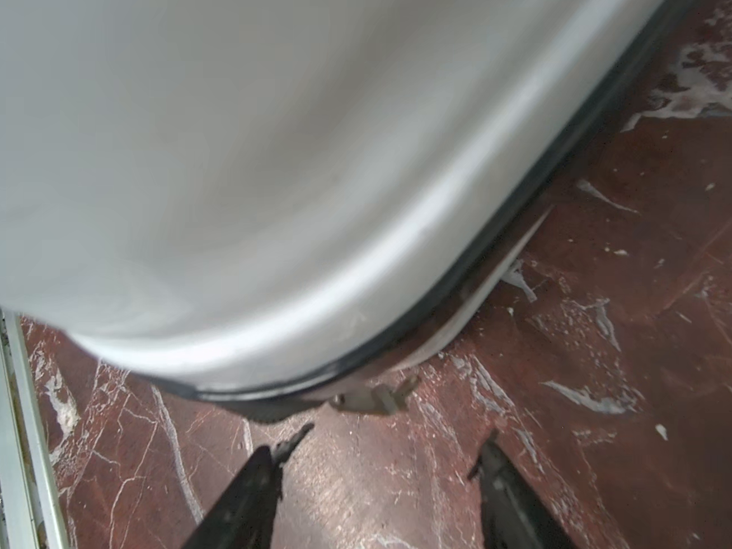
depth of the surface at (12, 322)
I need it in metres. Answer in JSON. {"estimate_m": 0.349}
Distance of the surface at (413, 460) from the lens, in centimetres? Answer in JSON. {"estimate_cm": 19.4}
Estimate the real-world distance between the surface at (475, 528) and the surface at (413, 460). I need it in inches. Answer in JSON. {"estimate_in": 1.5}
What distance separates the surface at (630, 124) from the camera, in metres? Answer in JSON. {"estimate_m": 0.201}
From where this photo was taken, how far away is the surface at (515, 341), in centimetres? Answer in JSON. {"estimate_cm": 19.3}
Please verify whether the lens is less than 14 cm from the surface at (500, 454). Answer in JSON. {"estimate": true}
